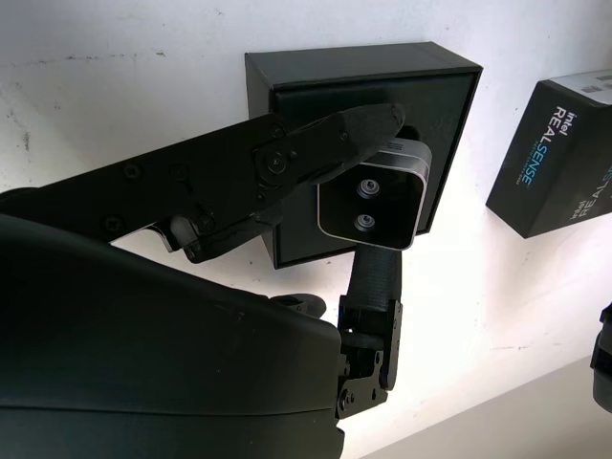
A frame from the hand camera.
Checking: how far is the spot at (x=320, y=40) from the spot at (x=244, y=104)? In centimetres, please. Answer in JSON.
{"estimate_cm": 4.1}
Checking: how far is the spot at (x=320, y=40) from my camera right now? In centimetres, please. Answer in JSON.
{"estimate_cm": 15.4}
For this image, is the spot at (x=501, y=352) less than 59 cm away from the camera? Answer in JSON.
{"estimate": true}
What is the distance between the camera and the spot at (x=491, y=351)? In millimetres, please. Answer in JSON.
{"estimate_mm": 453}
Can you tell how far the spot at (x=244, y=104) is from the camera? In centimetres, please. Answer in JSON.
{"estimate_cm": 16.0}
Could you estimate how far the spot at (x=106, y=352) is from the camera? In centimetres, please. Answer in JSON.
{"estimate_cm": 5.3}
